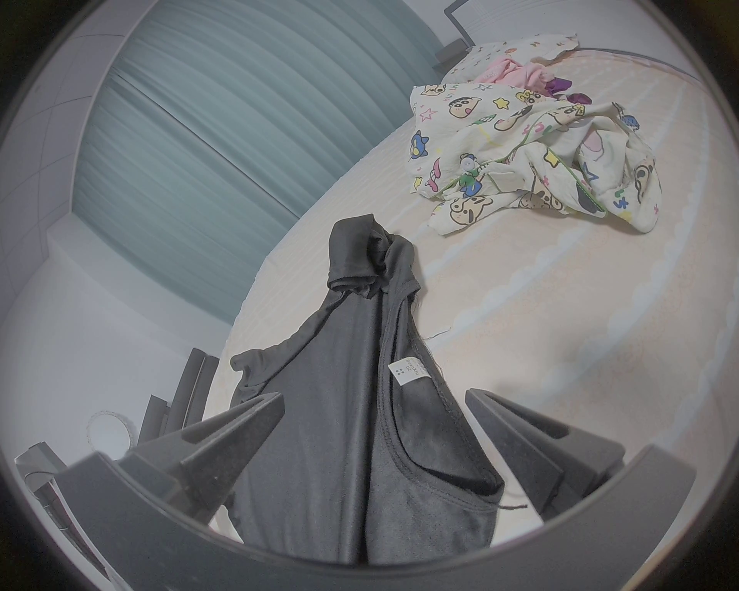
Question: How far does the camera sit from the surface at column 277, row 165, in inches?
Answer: 47.3 inches

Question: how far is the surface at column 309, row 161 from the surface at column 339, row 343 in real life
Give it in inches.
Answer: 58.0 inches

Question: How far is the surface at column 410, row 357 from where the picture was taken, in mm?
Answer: 150 millimeters

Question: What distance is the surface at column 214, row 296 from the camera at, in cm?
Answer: 184.9 centimeters

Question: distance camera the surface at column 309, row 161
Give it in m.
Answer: 1.231 meters

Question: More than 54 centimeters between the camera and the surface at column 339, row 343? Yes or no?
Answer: No

